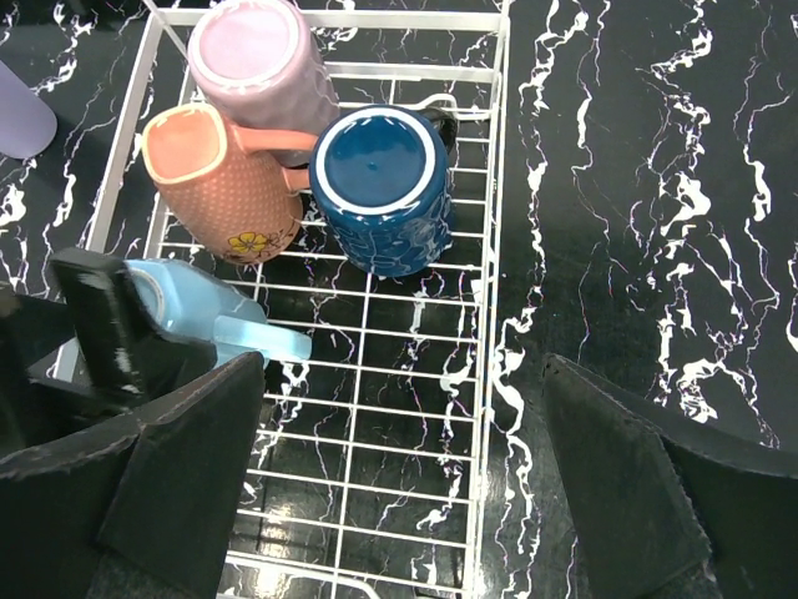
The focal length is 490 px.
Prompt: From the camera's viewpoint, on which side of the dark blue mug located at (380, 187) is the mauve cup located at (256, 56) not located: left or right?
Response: Right

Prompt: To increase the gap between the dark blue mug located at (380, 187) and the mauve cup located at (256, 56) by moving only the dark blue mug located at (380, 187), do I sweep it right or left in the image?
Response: Right

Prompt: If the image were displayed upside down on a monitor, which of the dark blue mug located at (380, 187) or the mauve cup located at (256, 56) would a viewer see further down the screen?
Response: The mauve cup

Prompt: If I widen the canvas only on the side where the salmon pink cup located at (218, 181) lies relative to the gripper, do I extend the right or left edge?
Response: Left

